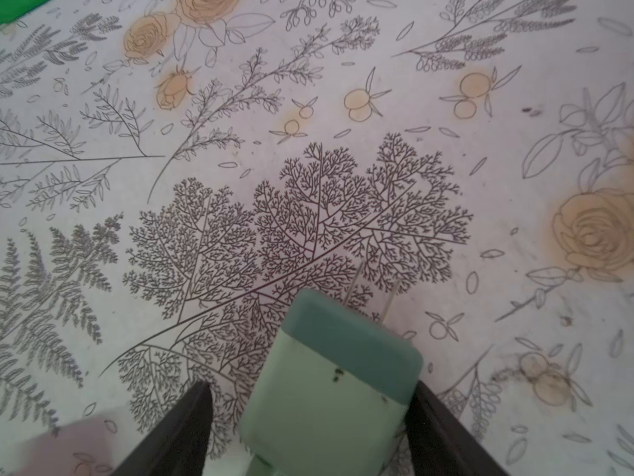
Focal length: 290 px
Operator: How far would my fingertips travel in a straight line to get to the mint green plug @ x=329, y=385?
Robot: Close to 0.017 meters.
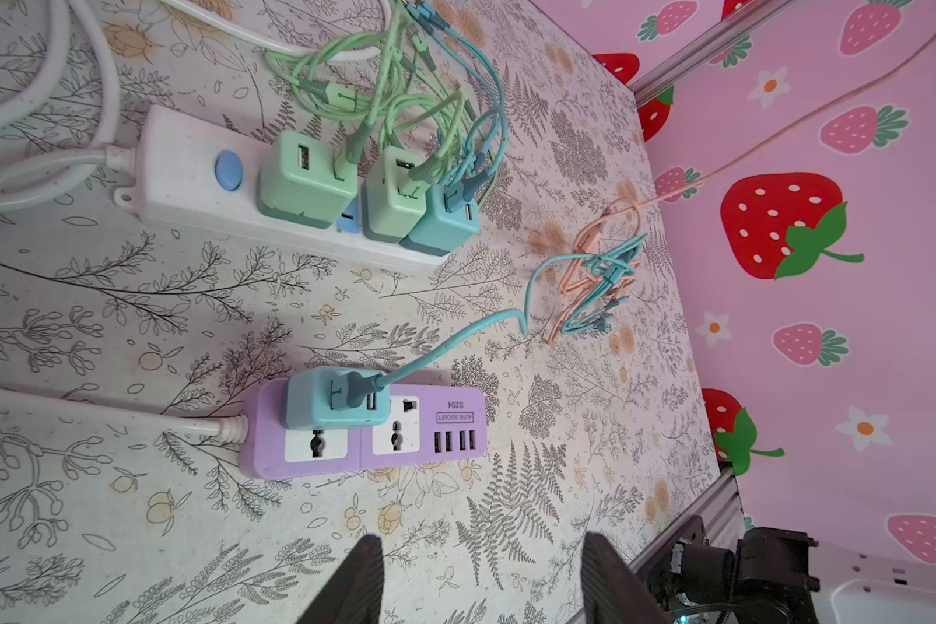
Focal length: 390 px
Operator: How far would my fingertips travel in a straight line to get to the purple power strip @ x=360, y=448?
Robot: Close to 0.151 meters.
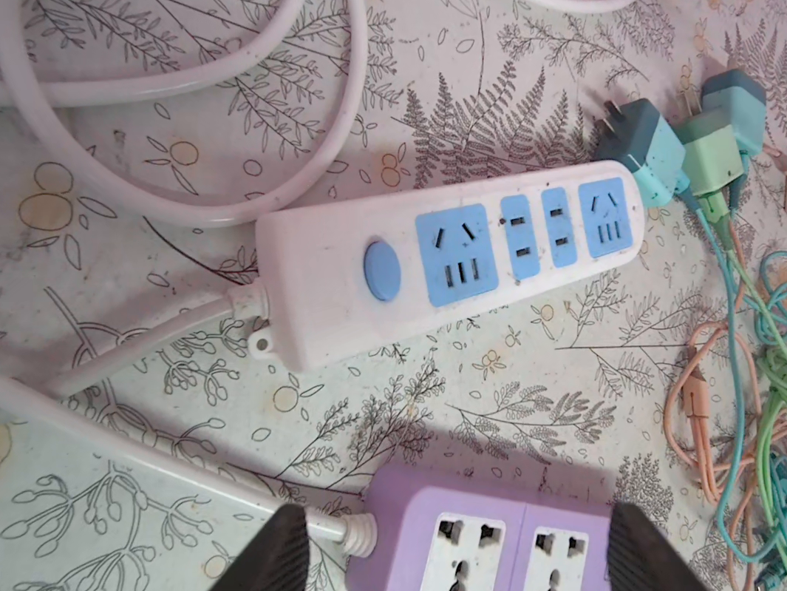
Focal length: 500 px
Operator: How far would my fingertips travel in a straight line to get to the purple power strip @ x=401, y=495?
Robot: Close to 0.094 meters.
